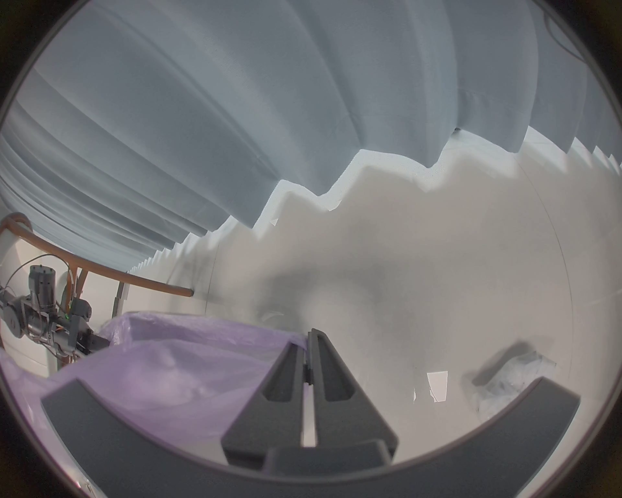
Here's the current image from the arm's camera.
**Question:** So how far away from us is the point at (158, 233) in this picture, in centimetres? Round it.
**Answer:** That's 57 centimetres.

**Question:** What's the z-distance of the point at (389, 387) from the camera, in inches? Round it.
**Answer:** Approximately 7 inches.

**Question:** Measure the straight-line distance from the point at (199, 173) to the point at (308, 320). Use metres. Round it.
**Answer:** About 0.33 metres.

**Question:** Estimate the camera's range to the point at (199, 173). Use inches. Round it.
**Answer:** It's about 10 inches away.

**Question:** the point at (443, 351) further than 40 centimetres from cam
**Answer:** no

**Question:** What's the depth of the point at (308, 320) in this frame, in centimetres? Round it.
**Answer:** Around 28 centimetres.

